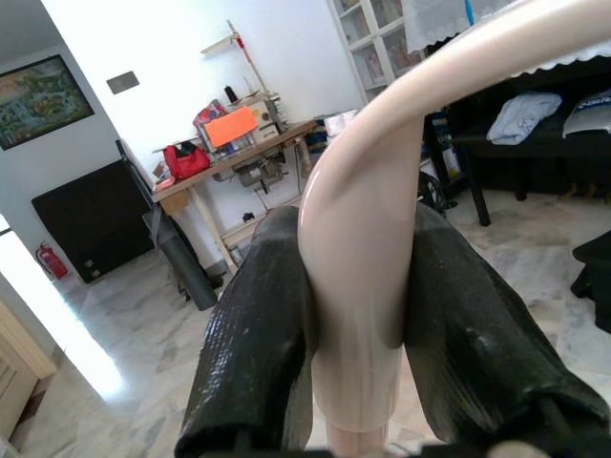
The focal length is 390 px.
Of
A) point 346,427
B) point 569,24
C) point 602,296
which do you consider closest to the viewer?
point 569,24

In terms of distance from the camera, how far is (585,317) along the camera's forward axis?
3.388 feet

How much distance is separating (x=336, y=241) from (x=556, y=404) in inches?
1.88

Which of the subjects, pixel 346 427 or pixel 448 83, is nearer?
pixel 448 83

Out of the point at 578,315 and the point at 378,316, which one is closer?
the point at 378,316

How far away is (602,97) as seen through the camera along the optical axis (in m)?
1.097

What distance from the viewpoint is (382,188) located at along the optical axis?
0.196 feet

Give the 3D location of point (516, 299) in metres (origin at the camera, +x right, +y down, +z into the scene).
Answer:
(0.034, 0.012, 0.062)

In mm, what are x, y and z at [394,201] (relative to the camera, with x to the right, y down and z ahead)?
(14, -3, 61)

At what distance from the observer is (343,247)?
6.4 cm

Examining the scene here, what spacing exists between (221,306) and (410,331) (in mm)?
36

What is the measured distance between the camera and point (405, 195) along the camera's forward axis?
0.203ft

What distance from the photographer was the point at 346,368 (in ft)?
0.273

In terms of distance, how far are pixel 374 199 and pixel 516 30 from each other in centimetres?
3.5

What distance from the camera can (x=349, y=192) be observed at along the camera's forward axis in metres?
0.060

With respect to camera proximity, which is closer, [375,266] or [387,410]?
[375,266]

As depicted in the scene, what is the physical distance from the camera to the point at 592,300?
1.066 meters

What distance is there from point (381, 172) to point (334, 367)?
0.047 m

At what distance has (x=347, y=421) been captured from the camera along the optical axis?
100mm

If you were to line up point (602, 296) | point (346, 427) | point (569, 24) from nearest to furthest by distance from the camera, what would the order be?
point (569, 24) < point (346, 427) < point (602, 296)

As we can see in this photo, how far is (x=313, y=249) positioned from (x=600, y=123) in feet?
4.214

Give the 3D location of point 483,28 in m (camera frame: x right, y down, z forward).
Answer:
(0.030, -0.032, 0.064)
